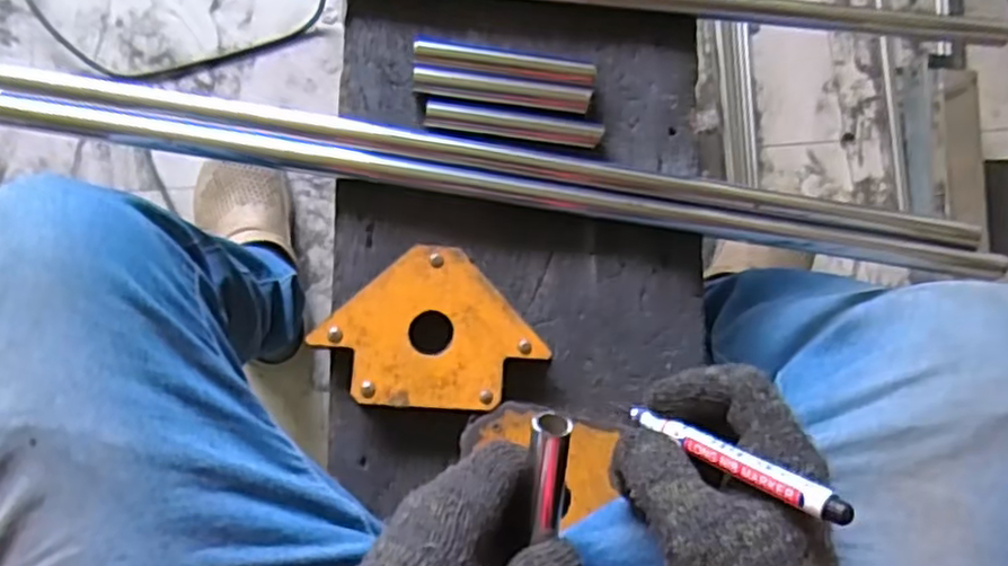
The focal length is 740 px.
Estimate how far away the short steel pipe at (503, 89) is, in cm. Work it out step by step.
Edges: (412, 78), (591, 102)
Real span ≈ 12.2 cm
Span in the image = √((591 − 412)² + (102 − 78)²) = 181 px
Depth = focal length × real span ÷ span in the image = 740 × 12.2 ÷ 181 = 49.9 cm
